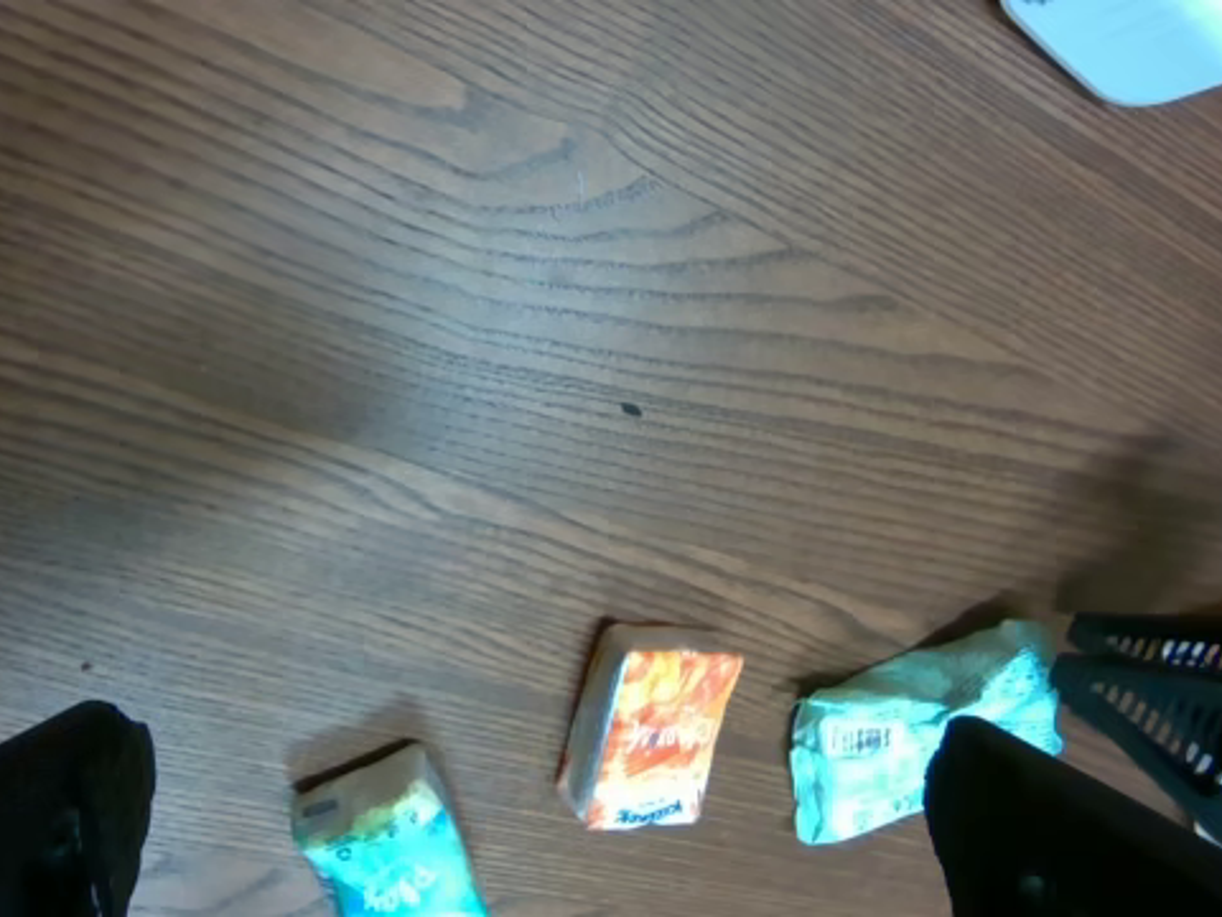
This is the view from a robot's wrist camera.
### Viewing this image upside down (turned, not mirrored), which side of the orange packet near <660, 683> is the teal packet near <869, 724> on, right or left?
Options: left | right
left

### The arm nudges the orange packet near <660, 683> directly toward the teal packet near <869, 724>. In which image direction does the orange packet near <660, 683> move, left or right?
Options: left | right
right

